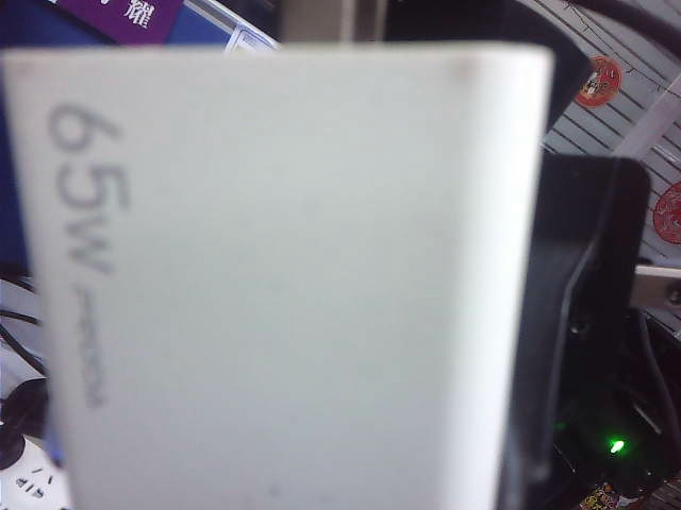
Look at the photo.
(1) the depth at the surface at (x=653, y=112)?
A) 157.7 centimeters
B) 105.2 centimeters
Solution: A)
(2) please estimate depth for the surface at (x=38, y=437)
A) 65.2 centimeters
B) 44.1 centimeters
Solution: B)
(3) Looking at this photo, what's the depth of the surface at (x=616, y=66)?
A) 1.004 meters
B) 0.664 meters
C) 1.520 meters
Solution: C)
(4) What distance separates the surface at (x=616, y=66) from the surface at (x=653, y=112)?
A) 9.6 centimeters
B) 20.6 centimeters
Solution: B)
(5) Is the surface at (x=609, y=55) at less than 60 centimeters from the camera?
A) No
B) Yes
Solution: A)
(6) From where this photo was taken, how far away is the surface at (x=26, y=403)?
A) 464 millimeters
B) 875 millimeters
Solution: A)
